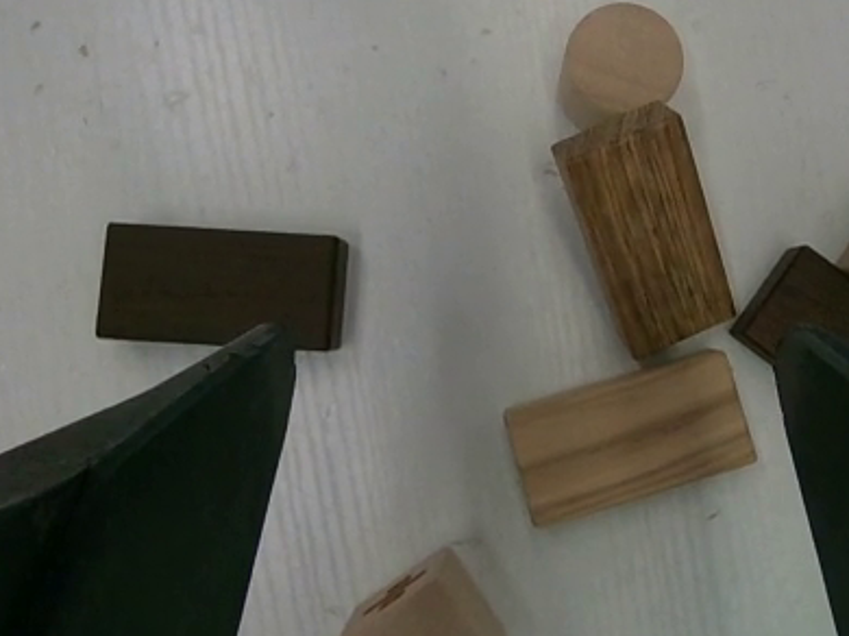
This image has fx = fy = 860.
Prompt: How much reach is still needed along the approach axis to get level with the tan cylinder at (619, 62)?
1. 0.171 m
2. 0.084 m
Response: 2

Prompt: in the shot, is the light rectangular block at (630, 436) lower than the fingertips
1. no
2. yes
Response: 2

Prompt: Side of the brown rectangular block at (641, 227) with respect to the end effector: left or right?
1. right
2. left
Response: 1

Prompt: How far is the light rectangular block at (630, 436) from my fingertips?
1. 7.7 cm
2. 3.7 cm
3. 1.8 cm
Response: 1

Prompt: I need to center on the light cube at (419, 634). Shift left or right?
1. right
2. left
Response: 2

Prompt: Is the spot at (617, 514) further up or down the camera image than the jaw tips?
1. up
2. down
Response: 2

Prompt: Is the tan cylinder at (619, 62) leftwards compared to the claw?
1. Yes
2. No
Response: 2

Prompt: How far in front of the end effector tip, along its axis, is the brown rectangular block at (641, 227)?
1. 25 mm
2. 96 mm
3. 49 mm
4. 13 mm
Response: 3

